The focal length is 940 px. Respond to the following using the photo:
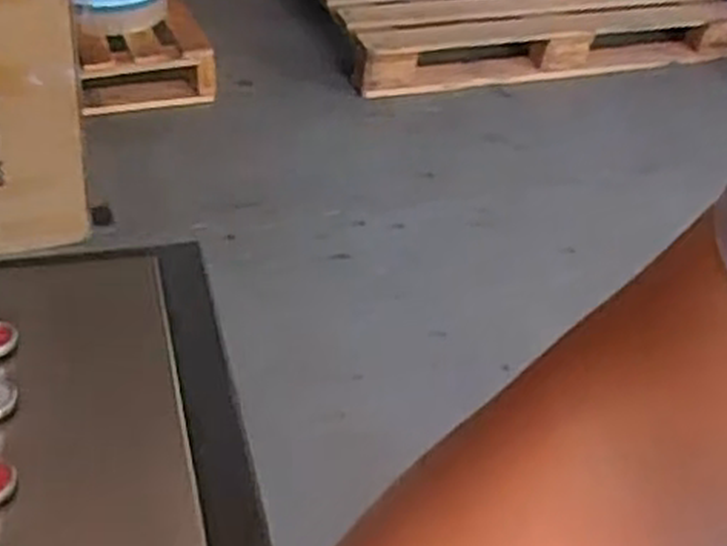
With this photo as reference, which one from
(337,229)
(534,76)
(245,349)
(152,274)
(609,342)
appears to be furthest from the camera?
(534,76)

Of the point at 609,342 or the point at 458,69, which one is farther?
the point at 458,69

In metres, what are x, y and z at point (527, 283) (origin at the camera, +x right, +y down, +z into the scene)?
(0.351, 0.018, 2.061)

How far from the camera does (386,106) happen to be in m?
2.49

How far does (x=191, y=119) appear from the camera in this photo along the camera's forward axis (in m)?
2.34

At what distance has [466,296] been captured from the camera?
199.9cm

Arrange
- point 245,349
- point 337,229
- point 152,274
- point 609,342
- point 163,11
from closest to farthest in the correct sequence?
point 609,342
point 152,274
point 245,349
point 337,229
point 163,11

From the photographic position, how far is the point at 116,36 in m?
2.45

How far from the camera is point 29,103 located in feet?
5.61

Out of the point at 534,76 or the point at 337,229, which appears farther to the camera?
the point at 534,76

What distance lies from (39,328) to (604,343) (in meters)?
0.47

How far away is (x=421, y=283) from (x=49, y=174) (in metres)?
0.79

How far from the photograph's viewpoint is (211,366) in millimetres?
683

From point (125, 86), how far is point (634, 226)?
1.28 meters

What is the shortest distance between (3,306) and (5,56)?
43.33 inches

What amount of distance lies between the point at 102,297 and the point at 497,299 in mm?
1401

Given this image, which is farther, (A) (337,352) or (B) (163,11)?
(B) (163,11)

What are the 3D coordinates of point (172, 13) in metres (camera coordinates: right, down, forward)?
(-0.531, -0.723, 2.521)

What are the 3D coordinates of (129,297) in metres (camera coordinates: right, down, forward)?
(-0.177, 0.018, 0.707)

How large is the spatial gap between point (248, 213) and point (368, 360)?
42.3 centimetres

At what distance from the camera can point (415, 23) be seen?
268.6 centimetres

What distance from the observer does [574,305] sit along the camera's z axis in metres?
2.08

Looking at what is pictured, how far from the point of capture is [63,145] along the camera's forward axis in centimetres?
179.8
